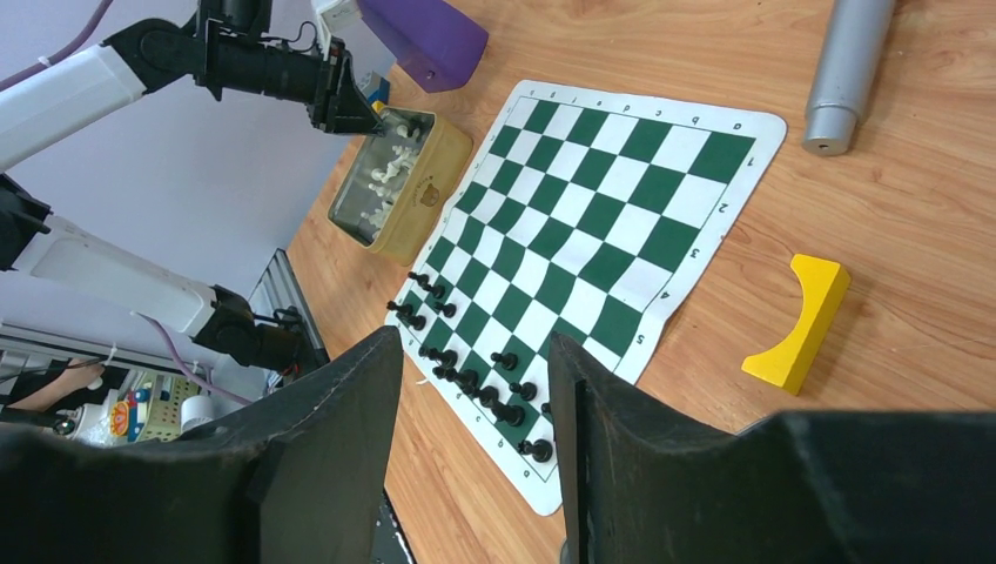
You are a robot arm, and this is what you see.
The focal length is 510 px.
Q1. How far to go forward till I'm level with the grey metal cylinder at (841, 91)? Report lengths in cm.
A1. 19.9

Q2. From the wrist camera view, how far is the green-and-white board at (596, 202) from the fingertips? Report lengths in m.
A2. 0.322

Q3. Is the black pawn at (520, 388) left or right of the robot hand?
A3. right

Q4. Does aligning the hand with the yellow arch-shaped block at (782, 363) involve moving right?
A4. Yep

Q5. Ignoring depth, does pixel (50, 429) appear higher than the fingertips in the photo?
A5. Nope

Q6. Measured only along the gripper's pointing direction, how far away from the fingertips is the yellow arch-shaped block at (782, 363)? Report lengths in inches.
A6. 2.3

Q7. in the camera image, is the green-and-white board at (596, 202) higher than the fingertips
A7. Yep

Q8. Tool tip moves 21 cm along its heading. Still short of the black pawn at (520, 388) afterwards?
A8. Nope

